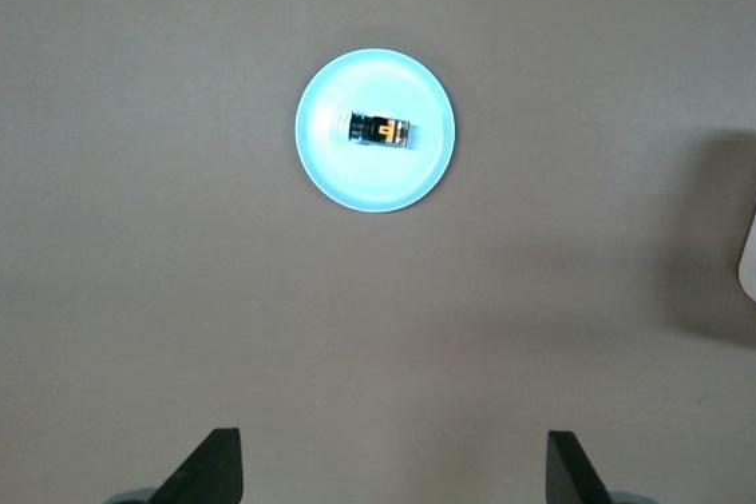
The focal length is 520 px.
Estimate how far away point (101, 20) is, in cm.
60.2
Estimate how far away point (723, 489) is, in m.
0.695
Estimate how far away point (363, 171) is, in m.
0.620
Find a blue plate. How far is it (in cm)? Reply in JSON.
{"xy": [371, 80], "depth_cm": 60.0}
